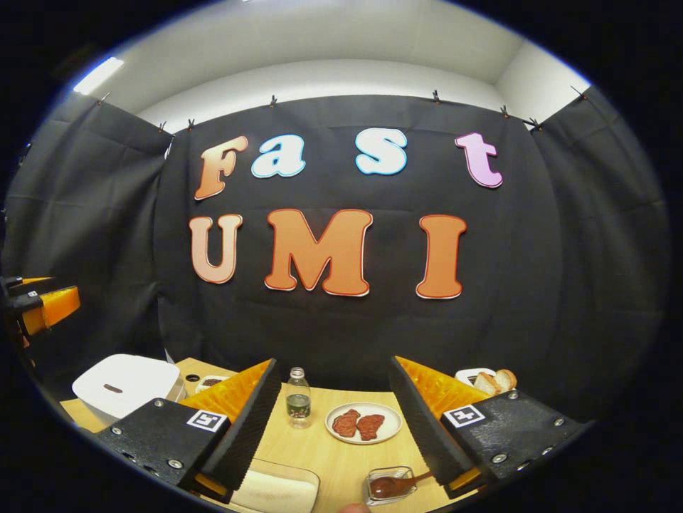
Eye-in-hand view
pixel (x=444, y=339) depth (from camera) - 67 cm.
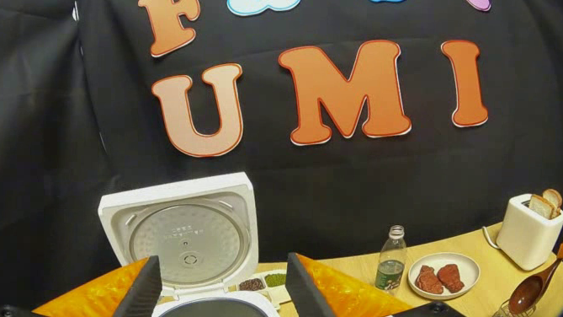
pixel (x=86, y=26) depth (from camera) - 85 cm.
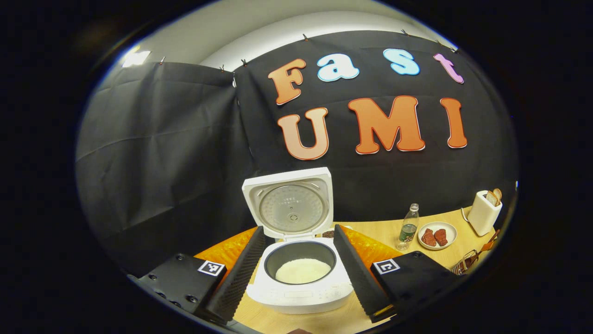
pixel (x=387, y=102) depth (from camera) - 56 cm.
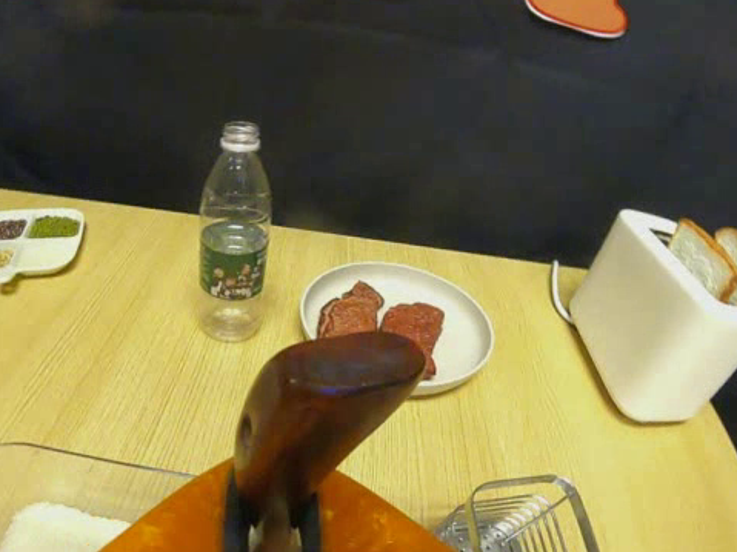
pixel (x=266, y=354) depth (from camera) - 45 cm.
